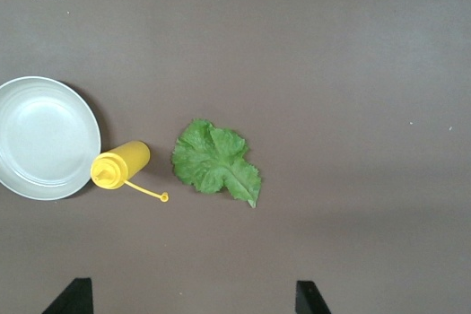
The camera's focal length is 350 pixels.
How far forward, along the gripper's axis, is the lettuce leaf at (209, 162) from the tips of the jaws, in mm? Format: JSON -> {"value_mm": 404}
